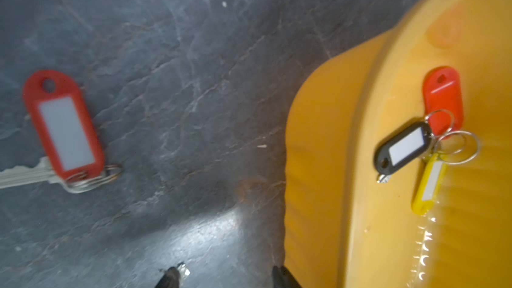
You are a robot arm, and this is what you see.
**Question:** With x counting up from the image's left edge, would assigning the red-tagged metal key at (63, 134)'s x to the red tag at (444, 99) by mistake give an x that is too large or too small?
**Answer:** Too small.

**Question:** Suppose a laser rangefinder on the camera measures both. Which reflection returns sooner, the red tag at (444, 99) or the red-tagged metal key at (63, 134)?
**Answer:** The red-tagged metal key.

**Question:** Comparing closeness to the camera, which of these claims is accurate: the red tag at (444, 99) is nearer or the red-tagged metal key at (63, 134) is nearer?
**Answer:** The red-tagged metal key is nearer.

**Question:** Which direction, right or left, do you sweep the red tag at (444, 99) to get it closer to the gripper, as the camera sees it?
**Answer:** Left.

